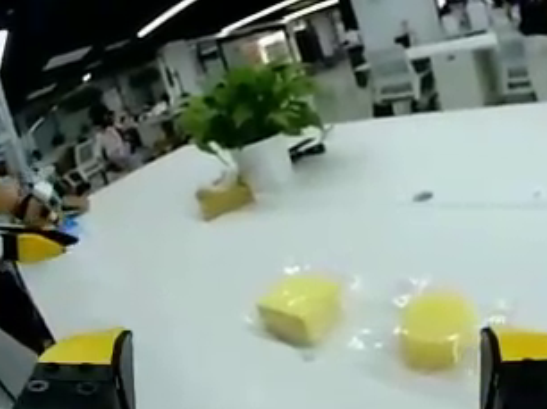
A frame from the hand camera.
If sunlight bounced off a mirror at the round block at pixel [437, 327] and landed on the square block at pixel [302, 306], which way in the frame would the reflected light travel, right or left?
left
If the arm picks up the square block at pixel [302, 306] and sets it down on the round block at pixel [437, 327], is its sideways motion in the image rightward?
yes
